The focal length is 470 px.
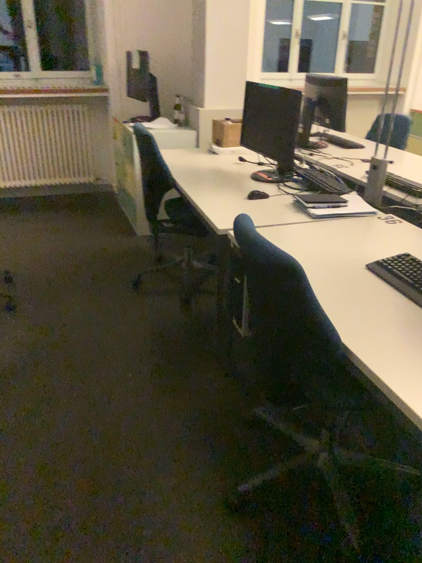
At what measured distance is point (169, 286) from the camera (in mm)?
3008

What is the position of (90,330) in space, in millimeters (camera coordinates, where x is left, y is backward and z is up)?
(651, -2535, -295)

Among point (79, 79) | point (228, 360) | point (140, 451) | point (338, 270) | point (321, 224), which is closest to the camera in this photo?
point (338, 270)

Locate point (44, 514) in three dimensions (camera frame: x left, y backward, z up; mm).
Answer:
(551, -1551, -793)

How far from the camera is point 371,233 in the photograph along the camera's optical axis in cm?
191

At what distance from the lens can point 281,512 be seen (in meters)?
1.57

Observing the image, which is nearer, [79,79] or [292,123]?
[292,123]

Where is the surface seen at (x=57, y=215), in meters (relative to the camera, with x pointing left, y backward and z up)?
(1.37, -4.18, 0.54)

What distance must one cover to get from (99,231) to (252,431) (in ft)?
8.00

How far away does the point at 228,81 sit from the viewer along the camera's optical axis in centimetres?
354

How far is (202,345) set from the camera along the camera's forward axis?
244 centimetres

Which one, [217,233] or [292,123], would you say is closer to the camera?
[217,233]

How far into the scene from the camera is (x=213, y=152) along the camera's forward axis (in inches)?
130

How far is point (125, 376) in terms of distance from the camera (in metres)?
2.20

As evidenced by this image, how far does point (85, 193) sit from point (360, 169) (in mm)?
2844

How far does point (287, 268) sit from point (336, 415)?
99cm

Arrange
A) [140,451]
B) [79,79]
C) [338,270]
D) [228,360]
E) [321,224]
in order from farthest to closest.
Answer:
[79,79] > [228,360] > [321,224] > [140,451] > [338,270]

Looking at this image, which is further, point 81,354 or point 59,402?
point 81,354

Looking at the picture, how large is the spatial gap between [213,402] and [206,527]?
608 millimetres

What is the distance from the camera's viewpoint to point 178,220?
2781mm

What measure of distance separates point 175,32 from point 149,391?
11.0 feet

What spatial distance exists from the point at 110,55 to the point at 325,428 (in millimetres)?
3885

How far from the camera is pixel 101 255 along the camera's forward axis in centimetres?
342
